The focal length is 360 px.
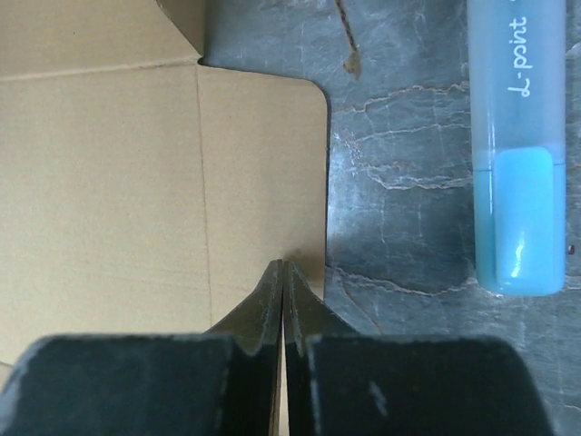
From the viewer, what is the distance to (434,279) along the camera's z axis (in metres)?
0.129

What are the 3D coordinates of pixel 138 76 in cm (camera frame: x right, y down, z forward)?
(-6.9, -6.6, 16.3)

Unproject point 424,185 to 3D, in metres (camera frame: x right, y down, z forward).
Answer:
(0.048, -0.012, 0.125)

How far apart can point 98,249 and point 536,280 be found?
192 millimetres

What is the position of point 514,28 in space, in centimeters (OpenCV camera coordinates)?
(6.2, -5.2, 9.6)

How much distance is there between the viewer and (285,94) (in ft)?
0.457

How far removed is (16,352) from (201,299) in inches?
6.14

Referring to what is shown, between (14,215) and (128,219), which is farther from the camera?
(14,215)

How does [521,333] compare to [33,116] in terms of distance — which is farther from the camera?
[33,116]

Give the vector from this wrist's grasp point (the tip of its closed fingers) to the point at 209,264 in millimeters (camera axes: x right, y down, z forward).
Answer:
(-35, 0, 14)

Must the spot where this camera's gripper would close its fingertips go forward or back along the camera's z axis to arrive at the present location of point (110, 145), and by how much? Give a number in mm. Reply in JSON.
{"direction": "forward", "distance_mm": 25}

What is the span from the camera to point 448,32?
114 millimetres

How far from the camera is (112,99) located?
0.170 meters

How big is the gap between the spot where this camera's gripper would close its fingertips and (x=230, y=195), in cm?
3.9

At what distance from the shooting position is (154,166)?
16.6cm

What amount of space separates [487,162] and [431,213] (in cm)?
2.7

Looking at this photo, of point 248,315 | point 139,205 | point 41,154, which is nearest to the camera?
point 248,315

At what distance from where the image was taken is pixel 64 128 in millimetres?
184

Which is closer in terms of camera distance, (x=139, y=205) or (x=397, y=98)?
(x=397, y=98)

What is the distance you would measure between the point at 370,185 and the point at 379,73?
40 millimetres

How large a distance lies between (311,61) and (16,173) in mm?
182

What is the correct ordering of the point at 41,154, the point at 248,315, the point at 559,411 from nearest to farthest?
1. the point at 248,315
2. the point at 559,411
3. the point at 41,154

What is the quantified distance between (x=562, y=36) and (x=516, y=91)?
0.019 metres

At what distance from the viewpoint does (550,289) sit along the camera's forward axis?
0.104 meters

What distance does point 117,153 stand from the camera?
6.81 inches

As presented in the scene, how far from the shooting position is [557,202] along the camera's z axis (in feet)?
0.326

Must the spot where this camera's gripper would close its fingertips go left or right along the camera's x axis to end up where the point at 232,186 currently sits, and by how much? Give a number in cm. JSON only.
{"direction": "left", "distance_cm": 2.2}
